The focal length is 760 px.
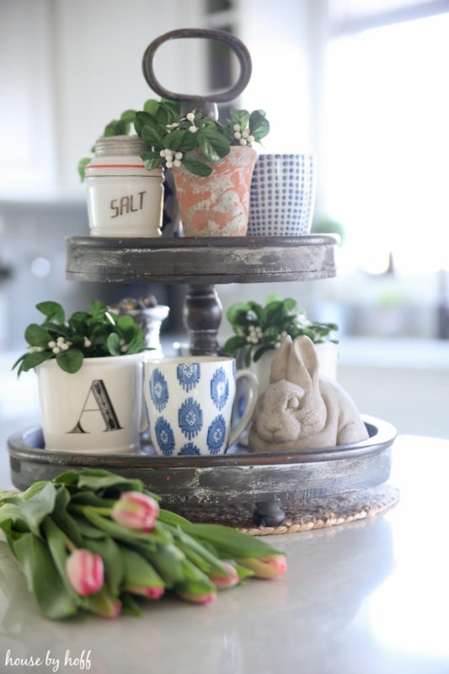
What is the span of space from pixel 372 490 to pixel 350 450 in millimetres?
133

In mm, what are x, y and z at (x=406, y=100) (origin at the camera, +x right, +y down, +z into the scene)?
(684, -888, 2844)

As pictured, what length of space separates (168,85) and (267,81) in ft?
1.25

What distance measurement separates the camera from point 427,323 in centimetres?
285

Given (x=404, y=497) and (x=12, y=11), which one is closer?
(x=404, y=497)

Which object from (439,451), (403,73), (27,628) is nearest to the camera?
(27,628)

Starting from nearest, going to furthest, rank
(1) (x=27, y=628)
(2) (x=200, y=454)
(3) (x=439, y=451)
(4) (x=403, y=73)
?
(1) (x=27, y=628) < (2) (x=200, y=454) < (3) (x=439, y=451) < (4) (x=403, y=73)

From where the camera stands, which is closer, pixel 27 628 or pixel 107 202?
pixel 27 628

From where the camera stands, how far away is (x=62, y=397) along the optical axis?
87 cm

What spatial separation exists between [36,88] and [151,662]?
2799 mm

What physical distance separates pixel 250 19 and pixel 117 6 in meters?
0.59

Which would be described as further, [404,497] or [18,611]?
[404,497]

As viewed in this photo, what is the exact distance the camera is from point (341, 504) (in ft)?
2.90

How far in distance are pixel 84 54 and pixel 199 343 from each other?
2306 mm

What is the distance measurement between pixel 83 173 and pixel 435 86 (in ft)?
6.85

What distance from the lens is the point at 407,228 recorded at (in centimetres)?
286

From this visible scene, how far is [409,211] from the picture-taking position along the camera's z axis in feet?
9.37

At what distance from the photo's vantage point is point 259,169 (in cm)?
91

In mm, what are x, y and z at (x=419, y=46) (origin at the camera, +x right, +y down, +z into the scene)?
(713, -1063, 2771)

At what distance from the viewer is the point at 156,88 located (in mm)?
887

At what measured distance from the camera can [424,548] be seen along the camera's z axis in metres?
0.75

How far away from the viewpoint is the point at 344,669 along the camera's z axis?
1.67 ft

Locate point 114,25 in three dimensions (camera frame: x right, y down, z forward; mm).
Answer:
(-421, -1188, 2889)
